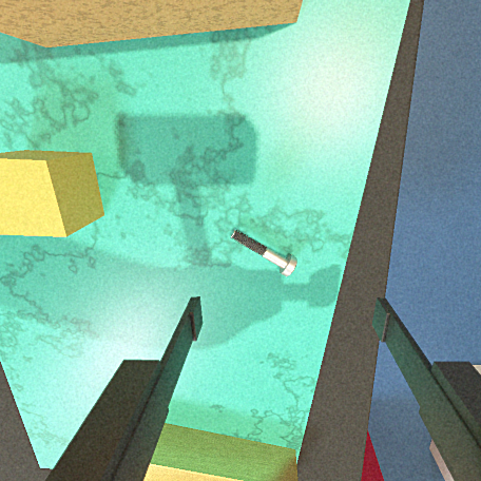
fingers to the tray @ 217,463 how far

roughly 20 cm

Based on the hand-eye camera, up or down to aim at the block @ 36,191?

Direction: up.

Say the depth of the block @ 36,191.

Roughly 15 cm from the viewpoint.

